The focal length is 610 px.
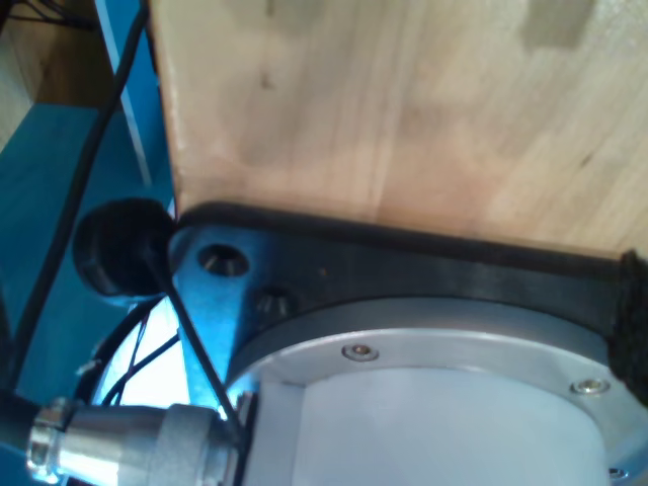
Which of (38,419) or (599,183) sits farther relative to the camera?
(38,419)

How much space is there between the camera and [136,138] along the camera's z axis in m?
1.130

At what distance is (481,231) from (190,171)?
58 millimetres

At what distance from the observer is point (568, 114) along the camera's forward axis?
0.325 ft

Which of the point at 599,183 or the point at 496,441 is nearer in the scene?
the point at 599,183

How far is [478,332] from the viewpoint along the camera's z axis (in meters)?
0.126

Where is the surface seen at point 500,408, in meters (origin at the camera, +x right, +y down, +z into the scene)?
(0.040, 0.036, 0.139)

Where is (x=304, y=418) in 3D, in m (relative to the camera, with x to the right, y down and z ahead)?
(-0.004, 0.041, 0.147)

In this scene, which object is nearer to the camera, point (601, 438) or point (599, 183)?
point (599, 183)

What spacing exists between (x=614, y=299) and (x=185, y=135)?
89 mm

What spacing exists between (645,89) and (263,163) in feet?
0.209

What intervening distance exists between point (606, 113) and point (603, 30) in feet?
0.048

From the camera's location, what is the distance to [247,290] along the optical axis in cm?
13.9

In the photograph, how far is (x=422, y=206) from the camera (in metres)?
0.118

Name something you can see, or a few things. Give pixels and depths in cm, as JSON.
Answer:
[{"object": "black mount", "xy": [405, 263], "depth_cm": 12.4}, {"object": "pale wooden board", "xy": [405, 112], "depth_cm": 10.2}]

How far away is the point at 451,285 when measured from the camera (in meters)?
0.127

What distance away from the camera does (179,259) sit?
0.133 meters

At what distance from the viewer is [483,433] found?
0.454 ft
